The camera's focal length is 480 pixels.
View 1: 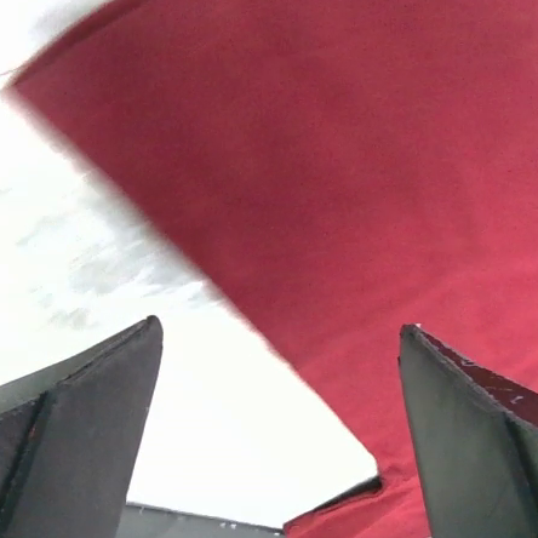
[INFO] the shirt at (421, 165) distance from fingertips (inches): 4.1
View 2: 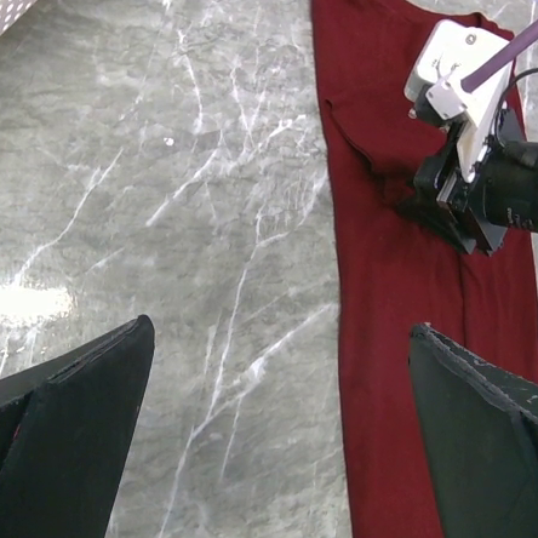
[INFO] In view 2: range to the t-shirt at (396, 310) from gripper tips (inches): 11.0
